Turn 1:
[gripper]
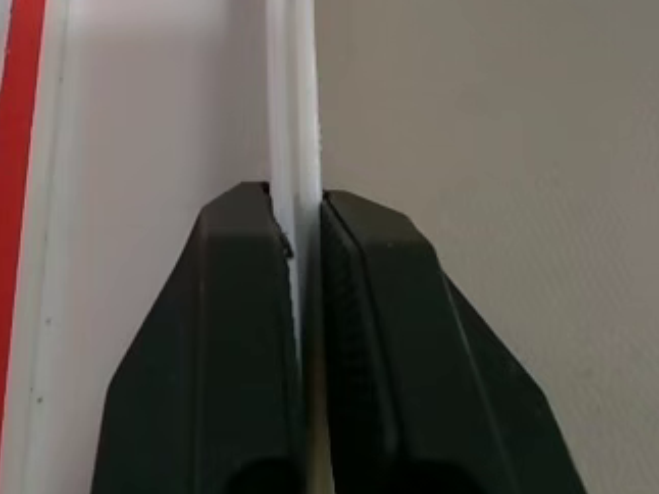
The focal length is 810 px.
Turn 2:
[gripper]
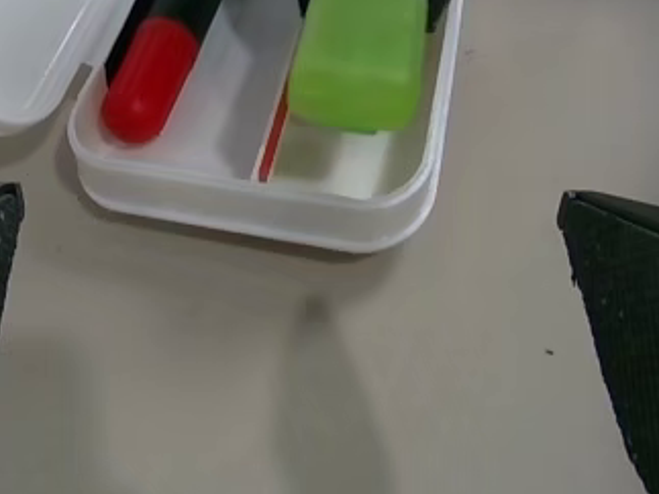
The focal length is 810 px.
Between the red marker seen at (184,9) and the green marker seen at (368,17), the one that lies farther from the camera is the red marker.
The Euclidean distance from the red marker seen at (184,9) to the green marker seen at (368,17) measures 0.053 meters.
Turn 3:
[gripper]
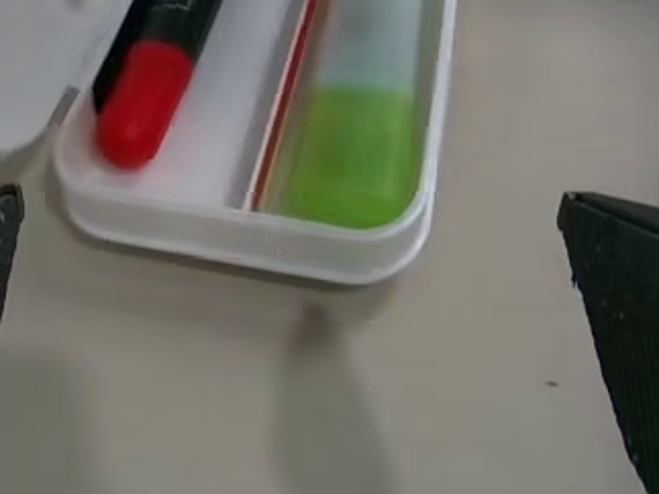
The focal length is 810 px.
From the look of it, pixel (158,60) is 0.189 meters from the camera.
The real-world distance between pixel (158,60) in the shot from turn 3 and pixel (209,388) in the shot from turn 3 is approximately 0.080 meters.
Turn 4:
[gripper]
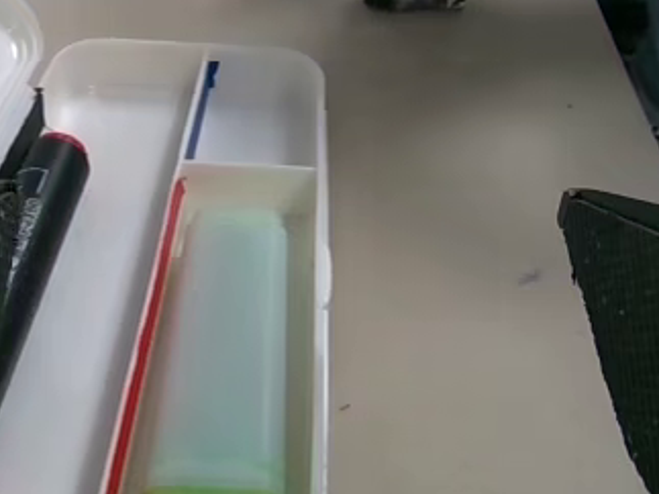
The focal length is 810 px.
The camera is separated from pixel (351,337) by 0.186 meters.
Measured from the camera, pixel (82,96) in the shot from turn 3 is 0.185 meters away.
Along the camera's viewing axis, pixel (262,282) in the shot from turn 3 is 0.177 meters out.
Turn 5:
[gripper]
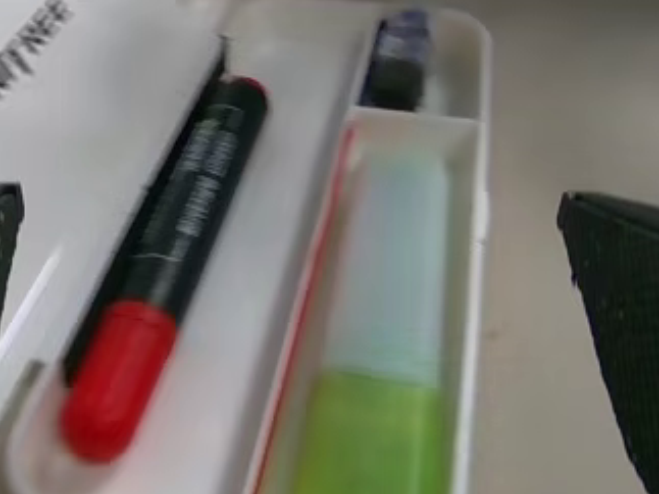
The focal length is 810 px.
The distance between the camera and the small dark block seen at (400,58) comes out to 0.243 meters.
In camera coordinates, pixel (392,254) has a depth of 0.192 meters.
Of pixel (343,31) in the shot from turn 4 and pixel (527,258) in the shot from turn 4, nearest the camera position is pixel (527,258) in the shot from turn 4.
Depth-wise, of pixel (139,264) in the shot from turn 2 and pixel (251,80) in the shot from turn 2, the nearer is pixel (139,264) in the shot from turn 2.
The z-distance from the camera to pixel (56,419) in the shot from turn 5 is 0.161 meters.
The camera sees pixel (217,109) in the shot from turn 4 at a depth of 0.239 meters.
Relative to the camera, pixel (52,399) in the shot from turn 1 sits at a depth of 0.096 meters.
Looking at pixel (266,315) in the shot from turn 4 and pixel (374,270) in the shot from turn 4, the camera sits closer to pixel (266,315) in the shot from turn 4.
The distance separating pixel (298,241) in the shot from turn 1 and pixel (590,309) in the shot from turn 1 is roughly 0.036 meters.
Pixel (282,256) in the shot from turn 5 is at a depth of 0.208 meters.
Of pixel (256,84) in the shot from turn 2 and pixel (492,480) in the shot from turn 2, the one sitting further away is pixel (256,84) in the shot from turn 2.
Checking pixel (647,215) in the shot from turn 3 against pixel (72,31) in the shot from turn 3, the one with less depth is pixel (647,215) in the shot from turn 3.
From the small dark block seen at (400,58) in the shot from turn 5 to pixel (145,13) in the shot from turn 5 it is 0.078 meters.
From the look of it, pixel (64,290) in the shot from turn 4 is 0.188 meters from the camera.
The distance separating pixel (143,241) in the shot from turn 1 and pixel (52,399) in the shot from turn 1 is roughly 0.022 meters.
